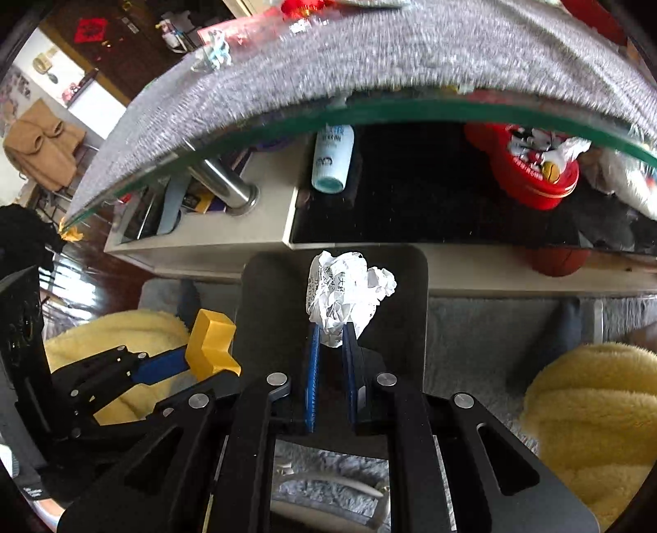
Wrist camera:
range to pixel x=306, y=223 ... 28 centimetres
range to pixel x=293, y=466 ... 39 centimetres
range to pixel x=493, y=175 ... 22 centimetres
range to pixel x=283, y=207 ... 29 centimetres
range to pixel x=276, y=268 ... 26 centimetres
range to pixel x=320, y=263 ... 12 centimetres
